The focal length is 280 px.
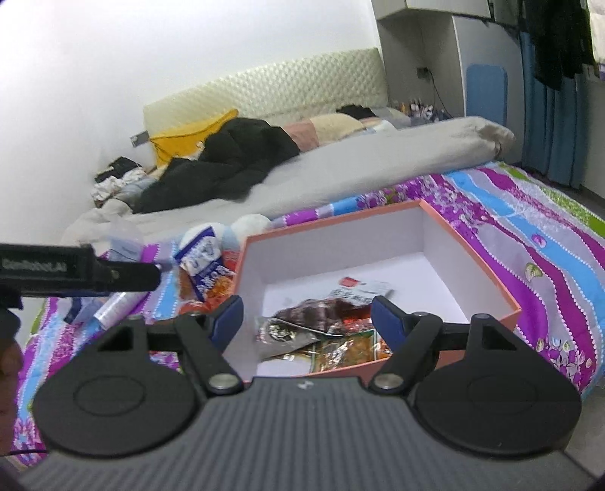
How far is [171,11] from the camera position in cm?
140.4

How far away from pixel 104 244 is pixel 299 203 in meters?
0.68

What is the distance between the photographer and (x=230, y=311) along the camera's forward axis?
0.11 metres

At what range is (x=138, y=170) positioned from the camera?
175.0 cm

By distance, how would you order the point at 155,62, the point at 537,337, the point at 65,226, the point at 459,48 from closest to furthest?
the point at 537,337
the point at 65,226
the point at 459,48
the point at 155,62

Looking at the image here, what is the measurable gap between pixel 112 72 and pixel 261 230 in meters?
2.11

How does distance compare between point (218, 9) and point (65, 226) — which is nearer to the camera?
point (65, 226)

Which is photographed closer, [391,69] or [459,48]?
[459,48]

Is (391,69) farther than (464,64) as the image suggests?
Yes

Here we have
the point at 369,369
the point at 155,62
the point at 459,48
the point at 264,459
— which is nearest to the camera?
the point at 264,459

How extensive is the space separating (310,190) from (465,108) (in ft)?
5.08

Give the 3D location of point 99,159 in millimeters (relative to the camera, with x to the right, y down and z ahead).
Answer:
(-1611, -574, 1677)

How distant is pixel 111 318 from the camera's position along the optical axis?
0.49 m

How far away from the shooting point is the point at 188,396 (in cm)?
4.8

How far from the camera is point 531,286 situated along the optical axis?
0.33 metres

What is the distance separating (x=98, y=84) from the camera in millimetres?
1520

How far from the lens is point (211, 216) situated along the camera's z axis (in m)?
0.79

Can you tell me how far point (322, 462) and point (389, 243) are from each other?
0.51m

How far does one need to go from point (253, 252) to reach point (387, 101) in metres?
1.87

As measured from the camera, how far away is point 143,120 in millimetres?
1762

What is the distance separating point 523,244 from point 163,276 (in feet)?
2.66

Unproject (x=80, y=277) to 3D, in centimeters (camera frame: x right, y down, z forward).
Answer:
(-10.6, 2.1, 9.9)

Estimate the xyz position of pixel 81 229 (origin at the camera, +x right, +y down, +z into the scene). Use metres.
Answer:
(-0.862, -0.016, 0.817)
